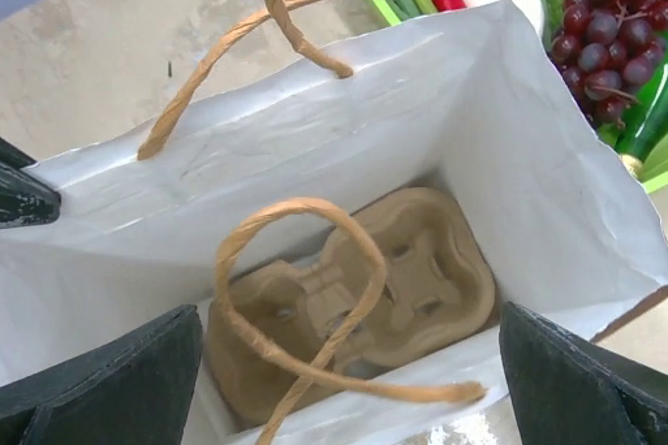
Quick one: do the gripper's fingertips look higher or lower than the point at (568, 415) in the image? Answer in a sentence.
The gripper's fingertips are higher in the image.
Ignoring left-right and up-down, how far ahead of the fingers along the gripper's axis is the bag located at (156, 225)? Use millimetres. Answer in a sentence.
Measured along the approach axis, the fingertips are short of the bag located at (156, 225) by 71 mm.
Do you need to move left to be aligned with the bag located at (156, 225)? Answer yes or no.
Yes
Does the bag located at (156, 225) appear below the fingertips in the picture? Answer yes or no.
No.
